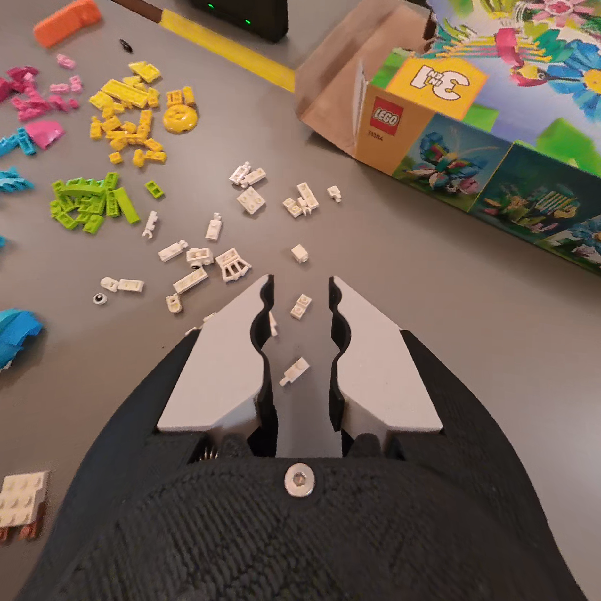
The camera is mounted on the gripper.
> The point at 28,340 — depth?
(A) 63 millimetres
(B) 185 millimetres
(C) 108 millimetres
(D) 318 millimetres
B
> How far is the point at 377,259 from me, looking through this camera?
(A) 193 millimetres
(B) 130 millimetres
A
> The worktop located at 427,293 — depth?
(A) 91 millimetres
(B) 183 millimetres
B
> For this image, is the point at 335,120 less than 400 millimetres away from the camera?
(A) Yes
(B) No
A
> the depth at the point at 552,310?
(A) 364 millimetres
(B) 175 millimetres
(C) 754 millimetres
B
